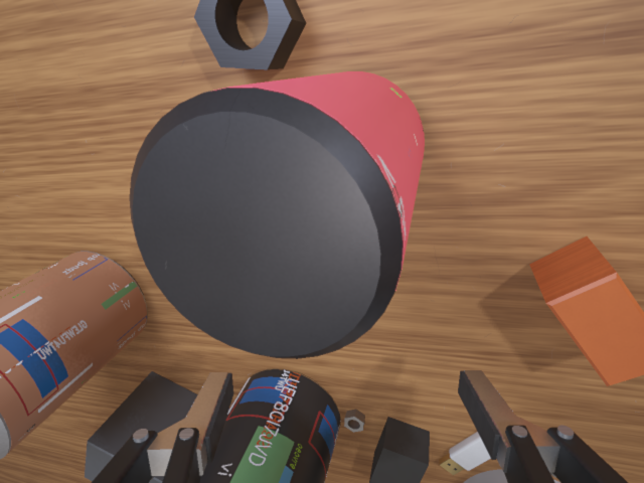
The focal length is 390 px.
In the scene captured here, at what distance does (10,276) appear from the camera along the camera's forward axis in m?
0.307

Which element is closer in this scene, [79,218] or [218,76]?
[218,76]

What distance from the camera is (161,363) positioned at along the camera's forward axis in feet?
0.988

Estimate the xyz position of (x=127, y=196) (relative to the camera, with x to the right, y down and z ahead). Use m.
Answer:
(-0.121, -0.028, 0.243)

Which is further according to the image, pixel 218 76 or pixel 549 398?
pixel 549 398

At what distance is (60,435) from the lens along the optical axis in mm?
389

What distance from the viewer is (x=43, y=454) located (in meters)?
0.416

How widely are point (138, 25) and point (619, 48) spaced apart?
215 millimetres

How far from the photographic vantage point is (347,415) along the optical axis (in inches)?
10.37

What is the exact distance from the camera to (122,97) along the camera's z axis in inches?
8.49

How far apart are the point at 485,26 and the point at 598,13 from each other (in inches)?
1.55

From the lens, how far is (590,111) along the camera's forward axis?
160 millimetres

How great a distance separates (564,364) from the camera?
0.689ft

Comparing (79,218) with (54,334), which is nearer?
(54,334)

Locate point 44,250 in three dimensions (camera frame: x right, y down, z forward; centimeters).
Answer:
(-20.2, 0.6, 28.4)

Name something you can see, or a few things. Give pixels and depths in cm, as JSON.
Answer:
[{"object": "block", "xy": [594, 309], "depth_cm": 15.5}, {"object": "nut", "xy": [356, 423], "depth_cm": 26.8}, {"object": "can", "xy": [281, 208], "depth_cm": 7.9}, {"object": "plug", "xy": [465, 455], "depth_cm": 24.6}]

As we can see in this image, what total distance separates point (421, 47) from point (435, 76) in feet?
0.044

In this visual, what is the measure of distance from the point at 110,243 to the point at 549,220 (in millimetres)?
262
